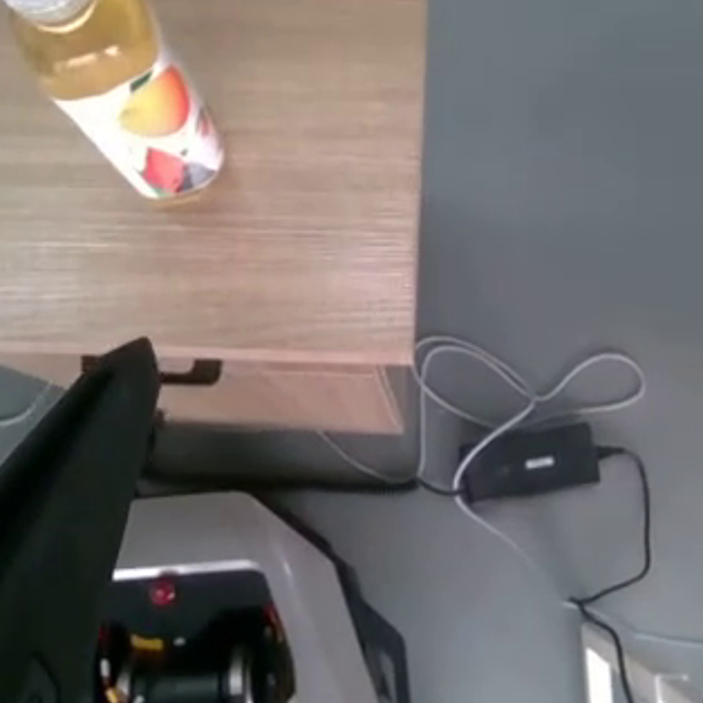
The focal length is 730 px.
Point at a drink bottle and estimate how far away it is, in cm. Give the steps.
Pixel: (110, 86)
Edges: (66, 113), (172, 54)
Size in pixels = sqrt((172 - 66)**2 + (113 - 54)**2) = 121 px
Actual size ~ 5.8 cm
Distance = focal length * actual size / size in pixels = 730 * 5.8 / 121 = 35.0 cm
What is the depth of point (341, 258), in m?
0.460
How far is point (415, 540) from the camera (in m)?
1.186
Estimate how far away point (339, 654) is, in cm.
92.6
